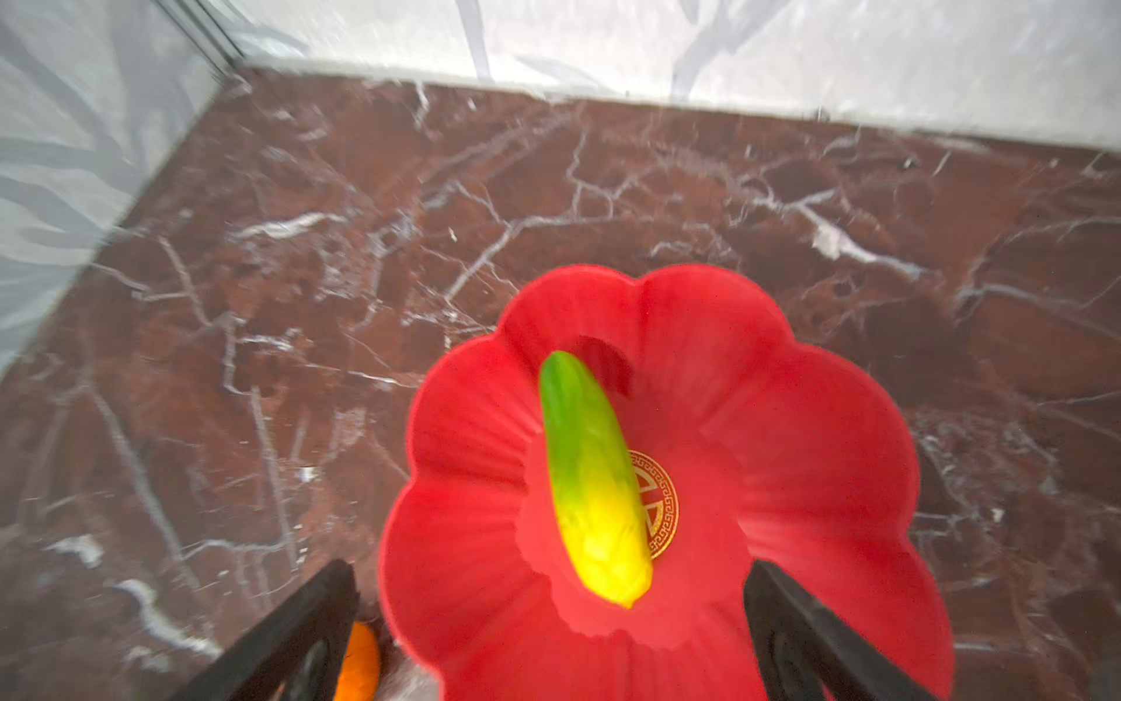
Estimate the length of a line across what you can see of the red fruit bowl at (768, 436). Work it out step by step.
Real span: about 24.3 cm
Opposite edges: (406, 485), (917, 480)
Span in the image = sqrt((917 - 406)^2 + (485 - 480)^2) = 511 px
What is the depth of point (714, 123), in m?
0.321
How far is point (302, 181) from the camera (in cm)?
39.4
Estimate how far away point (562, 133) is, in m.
0.349
